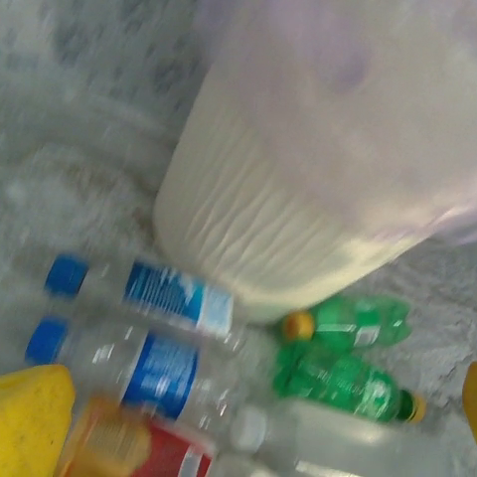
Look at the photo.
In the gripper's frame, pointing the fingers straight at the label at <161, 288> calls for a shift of 8.1cm to the left and 9.5cm down.
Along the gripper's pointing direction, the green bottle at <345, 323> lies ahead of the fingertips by 24.9cm.
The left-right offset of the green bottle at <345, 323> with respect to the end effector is 8.1cm to the right.
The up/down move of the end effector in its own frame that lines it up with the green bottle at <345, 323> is 17.3cm down.
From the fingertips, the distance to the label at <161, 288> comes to 22.7cm.
